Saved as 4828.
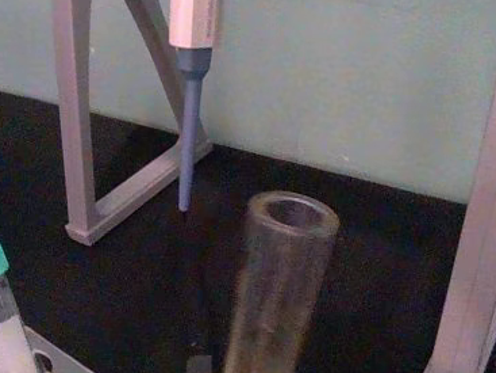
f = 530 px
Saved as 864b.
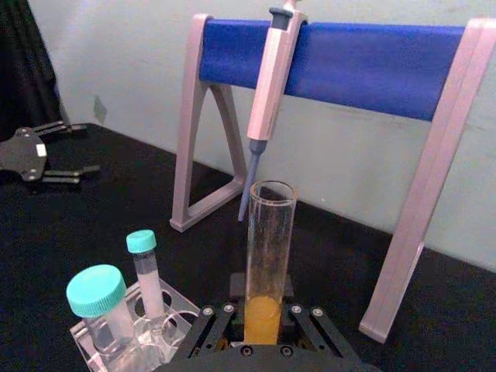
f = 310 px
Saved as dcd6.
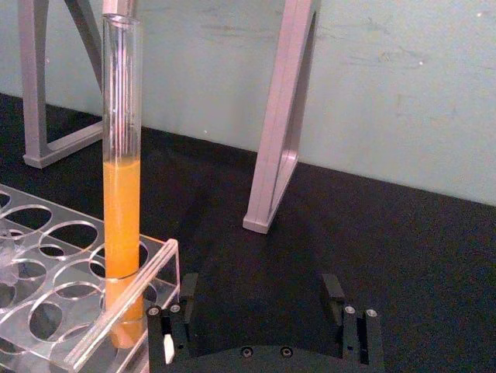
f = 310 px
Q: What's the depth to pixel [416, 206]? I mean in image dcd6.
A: 373 millimetres.
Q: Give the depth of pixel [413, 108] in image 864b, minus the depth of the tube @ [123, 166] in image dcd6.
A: 91 millimetres.
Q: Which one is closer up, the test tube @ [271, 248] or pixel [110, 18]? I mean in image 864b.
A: The test tube @ [271, 248].
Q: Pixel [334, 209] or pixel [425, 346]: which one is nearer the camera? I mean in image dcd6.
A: Pixel [425, 346].
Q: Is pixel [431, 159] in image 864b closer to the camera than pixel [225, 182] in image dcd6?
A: Yes.
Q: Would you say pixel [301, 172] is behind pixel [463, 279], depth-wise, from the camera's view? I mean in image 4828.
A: Yes.
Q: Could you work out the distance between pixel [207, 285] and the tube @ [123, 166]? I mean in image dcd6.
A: 135 millimetres.
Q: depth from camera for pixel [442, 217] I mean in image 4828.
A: 406 millimetres.
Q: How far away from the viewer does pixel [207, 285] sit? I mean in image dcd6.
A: 245 millimetres.
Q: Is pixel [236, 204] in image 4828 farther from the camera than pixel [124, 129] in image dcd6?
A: Yes.
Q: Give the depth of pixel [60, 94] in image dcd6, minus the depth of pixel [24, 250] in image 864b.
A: 127 millimetres.
